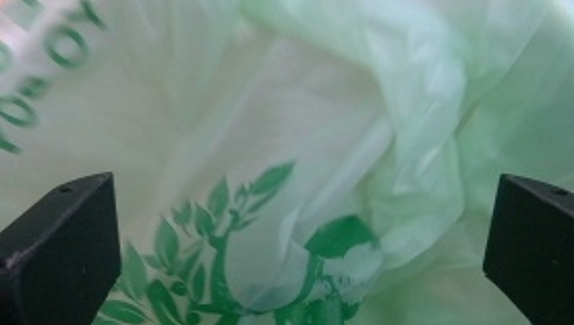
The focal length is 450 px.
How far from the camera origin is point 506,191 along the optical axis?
0.091 m

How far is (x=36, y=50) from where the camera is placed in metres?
0.090

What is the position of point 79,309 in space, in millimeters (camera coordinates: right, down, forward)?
(-35, 25, 74)

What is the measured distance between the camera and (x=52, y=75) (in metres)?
0.096

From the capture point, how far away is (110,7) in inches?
3.77

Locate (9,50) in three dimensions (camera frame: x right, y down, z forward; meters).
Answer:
(-0.055, -0.022, 0.087)

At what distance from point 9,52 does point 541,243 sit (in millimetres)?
107

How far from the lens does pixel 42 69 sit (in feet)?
0.306

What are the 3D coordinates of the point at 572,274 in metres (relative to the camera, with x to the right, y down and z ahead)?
(0.047, 0.018, 0.075)

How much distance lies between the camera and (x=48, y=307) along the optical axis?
0.064 metres

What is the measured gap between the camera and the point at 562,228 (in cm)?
7.7

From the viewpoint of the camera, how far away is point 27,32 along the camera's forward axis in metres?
0.087

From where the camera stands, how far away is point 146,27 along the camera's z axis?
10.5 centimetres
